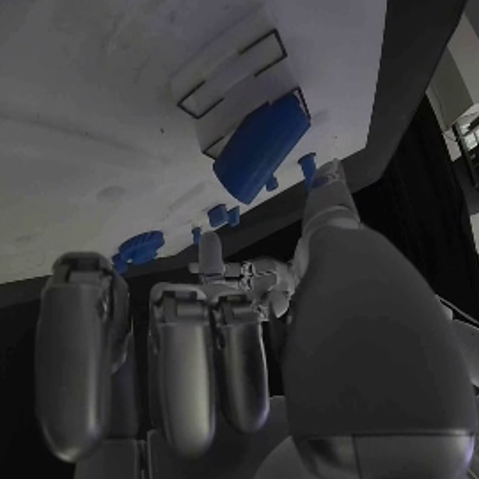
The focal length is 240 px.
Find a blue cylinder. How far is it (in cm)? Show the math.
Pixel: (266, 137)
Endpoints: (238, 126), (282, 159)
Span in pixels = √((282 − 238)² + (159 − 126)²) = 55 px
Physical span ≈ 3.0 cm
Depth = focal length × physical span / span in pixels = 240 × 3.0 / 55 = 13.1 cm
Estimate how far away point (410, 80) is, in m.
0.188
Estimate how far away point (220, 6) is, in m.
0.076
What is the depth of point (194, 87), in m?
0.098
